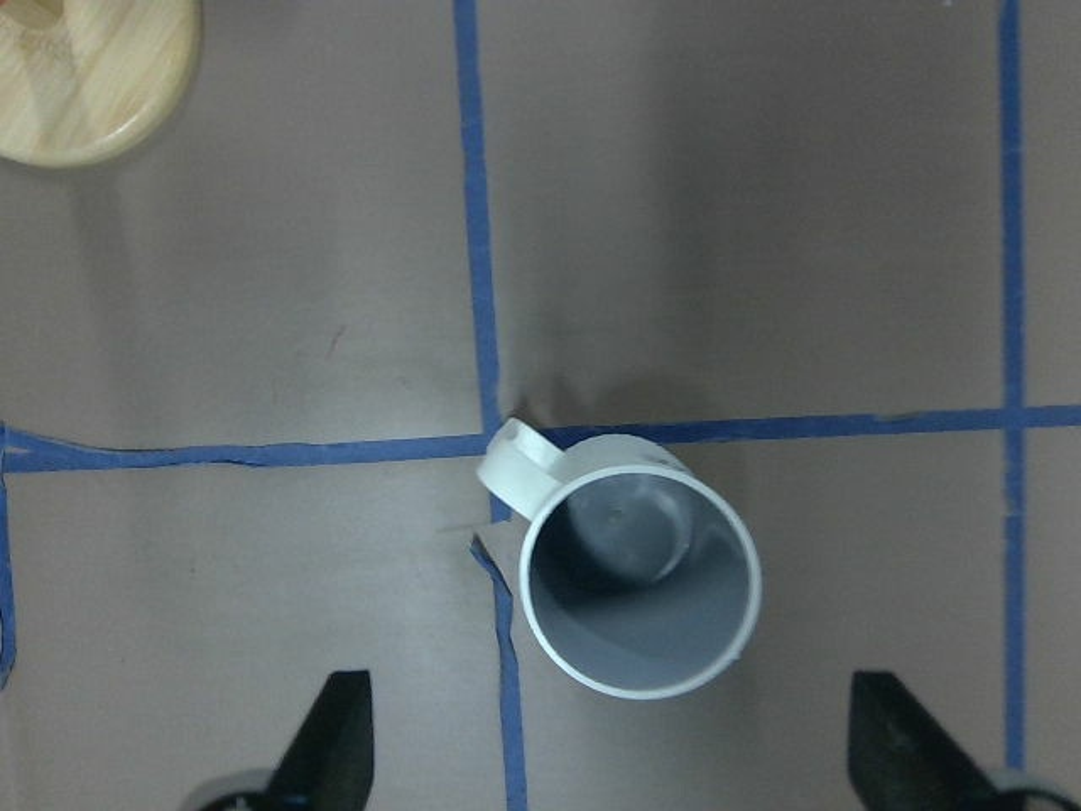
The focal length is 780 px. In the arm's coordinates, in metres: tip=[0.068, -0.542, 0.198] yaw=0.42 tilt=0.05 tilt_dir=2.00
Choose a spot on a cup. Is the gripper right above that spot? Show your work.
Cup: at (639, 575)
Going straight down, the gripper lands at: (575, 503)
Error right in the picture ≈ 0.029 m
Error up in the picture ≈ -0.035 m
Picture right, in the arm's axes = (cos(yaw), sin(yaw)) = (cos(0.42), sin(0.42)) = (0.913, 0.408)
Picture up, in the arm's axes = (-sin(yaw), cos(yaw)) = (-0.408, 0.913)
Move = error right × picture right + error up × picture up = 0.029 × (0.913, 0.408) + (-0.035) × (-0.408, 0.913) = (0.041, -0.020) m
Target = tip + move = (0.068, -0.542) + (0.041, -0.020) = (0.109, -0.562) m
Length of the move = √(0.041² + (-0.020)²) = 0.046 m
Lined up (within 0.02 m)? 0.046 ≥ 0.02, so no
